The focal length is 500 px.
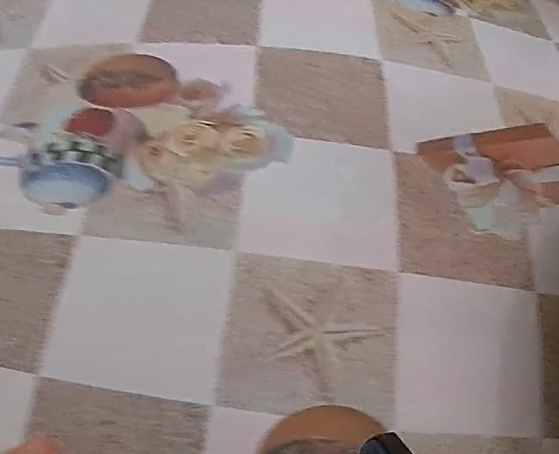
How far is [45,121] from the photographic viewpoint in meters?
0.231

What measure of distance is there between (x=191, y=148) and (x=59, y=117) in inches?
2.88

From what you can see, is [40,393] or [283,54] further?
[283,54]

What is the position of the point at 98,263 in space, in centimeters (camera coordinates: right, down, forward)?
(-7.3, 1.4, 19.2)

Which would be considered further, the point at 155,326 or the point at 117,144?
the point at 117,144

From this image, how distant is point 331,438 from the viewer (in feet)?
0.542

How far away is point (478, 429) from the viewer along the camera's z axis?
17.1cm

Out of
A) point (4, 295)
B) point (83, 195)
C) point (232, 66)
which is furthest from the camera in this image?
point (232, 66)

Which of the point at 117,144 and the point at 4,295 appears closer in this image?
the point at 4,295

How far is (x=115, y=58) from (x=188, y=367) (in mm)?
175

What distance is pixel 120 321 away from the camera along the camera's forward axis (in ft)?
0.592

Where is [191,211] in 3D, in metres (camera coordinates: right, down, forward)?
(-0.037, -0.007, 0.208)

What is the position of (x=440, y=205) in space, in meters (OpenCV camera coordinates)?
(0.073, -0.011, 0.219)

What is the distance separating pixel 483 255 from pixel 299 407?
104 millimetres

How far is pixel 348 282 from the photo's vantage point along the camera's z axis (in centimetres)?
19.7

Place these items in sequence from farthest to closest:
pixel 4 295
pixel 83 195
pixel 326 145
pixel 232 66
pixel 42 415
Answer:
pixel 232 66 > pixel 326 145 > pixel 83 195 > pixel 4 295 > pixel 42 415

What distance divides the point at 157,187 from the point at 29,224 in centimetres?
5.9

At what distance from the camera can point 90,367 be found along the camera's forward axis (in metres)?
0.170

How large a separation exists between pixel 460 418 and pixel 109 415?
0.131 m

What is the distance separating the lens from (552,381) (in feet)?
0.597

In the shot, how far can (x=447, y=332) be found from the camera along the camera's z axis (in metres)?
0.189

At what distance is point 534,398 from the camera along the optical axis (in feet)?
0.583

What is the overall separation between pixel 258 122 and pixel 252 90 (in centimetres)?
2.2
